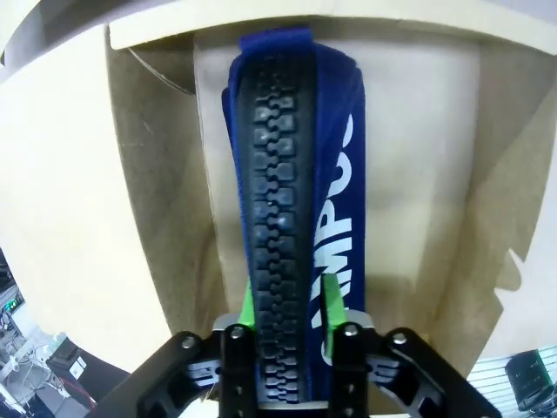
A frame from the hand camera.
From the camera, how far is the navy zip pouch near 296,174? 9.8 cm
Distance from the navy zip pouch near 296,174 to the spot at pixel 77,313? 21.3 cm
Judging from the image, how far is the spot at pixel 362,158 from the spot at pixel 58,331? 30.7 cm
